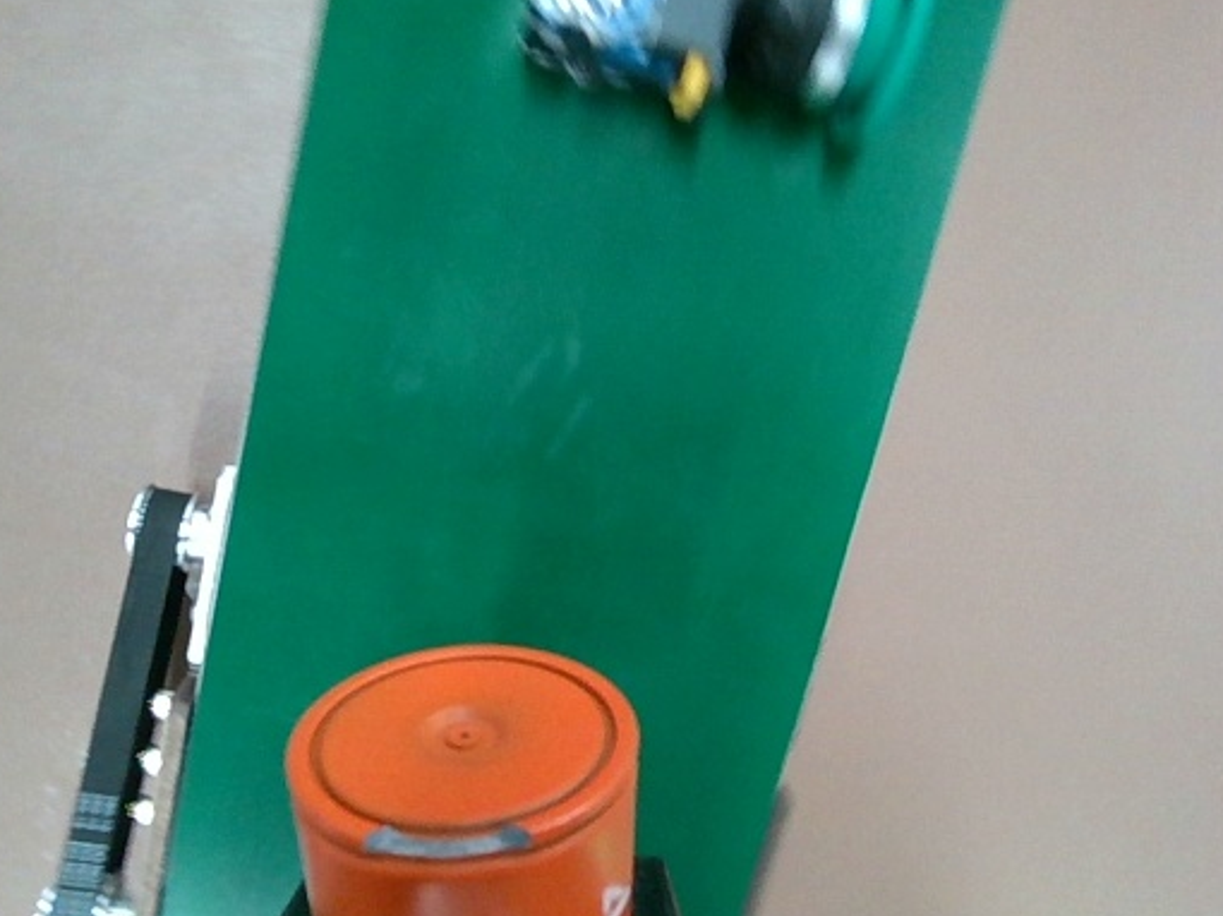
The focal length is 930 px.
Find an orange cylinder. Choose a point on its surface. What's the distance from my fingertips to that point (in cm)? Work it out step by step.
Where the fingertips would meet: pixel (488, 908), depth ≈ 16.4 cm
Orange cylinder: pixel (461, 780), depth ≈ 11.7 cm
Forward = object depth - fingertip depth = 11.7 - 16.4 = -4.7 cm
Right of the fingertips ≈ 0.0 cm
Down from the fingertips ≈ -3.4 cm
Straight-line distance = √(forward² + right² + down²) = √((-4.7)² + 0.0² + (-3.4)²) = 5.8 cm
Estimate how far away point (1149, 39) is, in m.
0.29
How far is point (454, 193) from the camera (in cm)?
20.4
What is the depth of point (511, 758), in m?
0.12
